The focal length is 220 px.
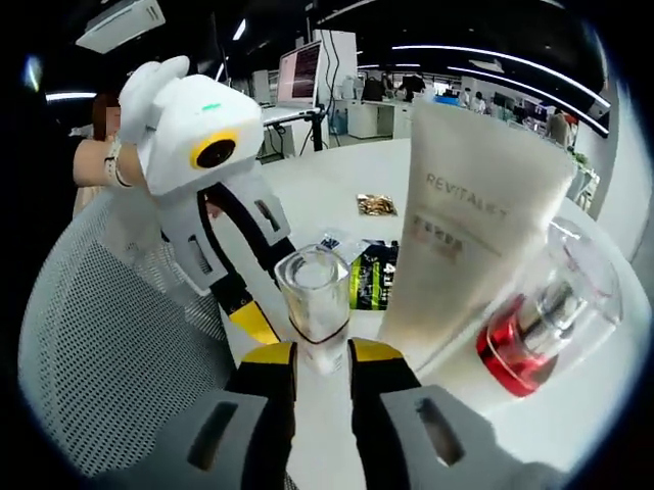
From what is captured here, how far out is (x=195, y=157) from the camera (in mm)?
83

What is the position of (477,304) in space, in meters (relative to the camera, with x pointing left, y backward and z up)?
(-0.055, -0.061, -0.022)

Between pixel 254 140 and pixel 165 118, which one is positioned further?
pixel 254 140

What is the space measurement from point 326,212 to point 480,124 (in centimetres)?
30.7

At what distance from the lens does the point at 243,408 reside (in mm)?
47

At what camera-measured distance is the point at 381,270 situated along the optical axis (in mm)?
243

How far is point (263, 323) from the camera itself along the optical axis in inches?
5.18

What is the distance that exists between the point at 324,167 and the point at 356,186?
0.426 ft

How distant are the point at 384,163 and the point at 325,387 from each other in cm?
51.7

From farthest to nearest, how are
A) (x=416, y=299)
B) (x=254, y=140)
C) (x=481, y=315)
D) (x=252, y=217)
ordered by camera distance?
(x=252, y=217) > (x=254, y=140) > (x=416, y=299) > (x=481, y=315)

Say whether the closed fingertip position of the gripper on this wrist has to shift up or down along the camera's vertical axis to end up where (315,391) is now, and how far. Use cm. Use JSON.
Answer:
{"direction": "down", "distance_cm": 6.6}

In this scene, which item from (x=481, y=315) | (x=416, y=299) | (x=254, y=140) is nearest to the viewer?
(x=481, y=315)

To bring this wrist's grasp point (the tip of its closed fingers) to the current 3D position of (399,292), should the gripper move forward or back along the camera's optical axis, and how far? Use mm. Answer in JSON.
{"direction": "back", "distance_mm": 31}

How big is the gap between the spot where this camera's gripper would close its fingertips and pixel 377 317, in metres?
0.08

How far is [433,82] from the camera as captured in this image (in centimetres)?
359.0

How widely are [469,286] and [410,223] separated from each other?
0.03 metres

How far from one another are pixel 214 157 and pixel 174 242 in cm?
6.1

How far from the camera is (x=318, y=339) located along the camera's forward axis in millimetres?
109

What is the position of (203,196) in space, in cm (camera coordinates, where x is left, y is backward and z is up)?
(8.4, -13.0, 3.3)

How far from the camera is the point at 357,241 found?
288 mm

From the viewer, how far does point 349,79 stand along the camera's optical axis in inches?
118.33

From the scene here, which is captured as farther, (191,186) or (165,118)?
(191,186)

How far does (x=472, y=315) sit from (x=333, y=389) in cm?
13.4

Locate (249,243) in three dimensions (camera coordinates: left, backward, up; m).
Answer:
(0.056, -0.154, 0.001)

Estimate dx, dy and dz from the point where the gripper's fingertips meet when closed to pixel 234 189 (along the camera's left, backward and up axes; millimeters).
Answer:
(74, -10, 94)

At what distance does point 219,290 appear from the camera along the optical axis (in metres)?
0.12

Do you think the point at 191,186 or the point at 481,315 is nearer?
the point at 481,315
